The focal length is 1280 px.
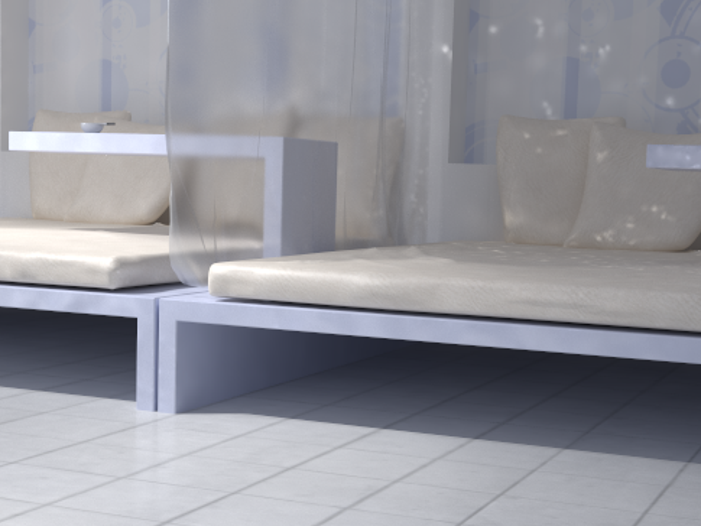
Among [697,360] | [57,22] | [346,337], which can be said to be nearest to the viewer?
[697,360]

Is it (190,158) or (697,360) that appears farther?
(190,158)

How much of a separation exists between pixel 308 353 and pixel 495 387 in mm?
604

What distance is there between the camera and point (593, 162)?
473cm

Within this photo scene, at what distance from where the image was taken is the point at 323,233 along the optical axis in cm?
427

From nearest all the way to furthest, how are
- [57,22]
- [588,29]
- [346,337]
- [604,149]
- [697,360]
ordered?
[697,360]
[346,337]
[604,149]
[588,29]
[57,22]

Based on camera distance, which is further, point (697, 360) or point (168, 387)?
point (168, 387)

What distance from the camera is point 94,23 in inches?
237

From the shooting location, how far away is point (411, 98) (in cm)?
493

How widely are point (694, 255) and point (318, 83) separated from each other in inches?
55.7

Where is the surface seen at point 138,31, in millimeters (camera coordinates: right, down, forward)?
(-966, -1055, 5935)

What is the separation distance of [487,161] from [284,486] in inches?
115

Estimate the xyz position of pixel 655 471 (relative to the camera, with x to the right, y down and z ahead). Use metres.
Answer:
(0.68, 0.46, 2.81)

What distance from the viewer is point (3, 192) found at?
6.04m

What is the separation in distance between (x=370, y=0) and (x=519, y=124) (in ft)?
2.72

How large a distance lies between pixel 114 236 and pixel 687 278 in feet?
6.38

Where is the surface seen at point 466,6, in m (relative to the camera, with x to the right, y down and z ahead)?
(0.47, -1.04, 5.24)

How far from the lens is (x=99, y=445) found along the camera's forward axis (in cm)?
293

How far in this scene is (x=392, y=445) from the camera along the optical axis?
301cm

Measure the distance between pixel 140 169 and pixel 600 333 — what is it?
120 inches

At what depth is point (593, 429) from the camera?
328 cm

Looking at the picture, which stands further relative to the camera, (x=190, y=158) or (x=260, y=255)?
(x=260, y=255)

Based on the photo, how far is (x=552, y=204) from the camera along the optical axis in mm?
4845
